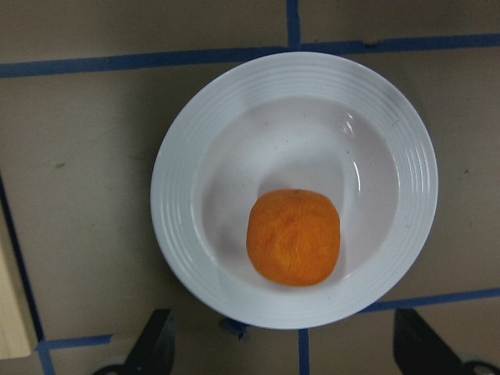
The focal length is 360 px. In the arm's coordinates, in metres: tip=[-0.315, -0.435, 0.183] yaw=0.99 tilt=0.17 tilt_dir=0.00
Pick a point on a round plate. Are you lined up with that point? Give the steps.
Round plate: at (294, 120)
Where the gripper would land: (251, 220)
Offset right in the image ≈ 0.040 m
Offset up in the image ≈ 0.076 m
Image right, in the arm's axes = (cos(yaw), sin(yaw)) = (cos(0.99), sin(0.99)) = (0.549, 0.836)
Image up, in the arm's axes = (-sin(yaw), cos(yaw)) = (-0.836, 0.549)
Move = offset right × image right + offset up × image up = 0.040 × (0.549, 0.836) + 0.076 × (-0.836, 0.549) = (-0.042, 0.075) m
New position = tip + move = (-0.315, -0.435) + (-0.042, 0.075) = (-0.357, -0.360) m
Length of the move = √((-0.042)² + 0.075²) = 0.086 m
Lined up (within 0.02 m)? 0.086 ≥ 0.02, so no
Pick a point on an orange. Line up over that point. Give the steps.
Orange: at (294, 224)
Where the gripper would land: (251, 220)
Offset right in the image ≈ 0.030 m
Offset up in the image ≈ 0.004 m
Image right, in the arm's axes = (cos(yaw), sin(yaw)) = (cos(0.99), sin(0.99)) = (0.549, 0.836)
Image up, in the arm's axes = (-sin(yaw), cos(yaw)) = (-0.836, 0.549)
Move = offset right × image right + offset up × image up = 0.030 × (0.549, 0.836) + 0.004 × (-0.836, 0.549) = (0.013, 0.027) m
New position = tip + move = (-0.315, -0.435) + (0.013, 0.027) = (-0.302, -0.408) m
Length of the move = √(0.013² + 0.027²) = 0.030 m
Lined up to begin with (within 0.02 m)? 0.030 ≥ 0.02, so no
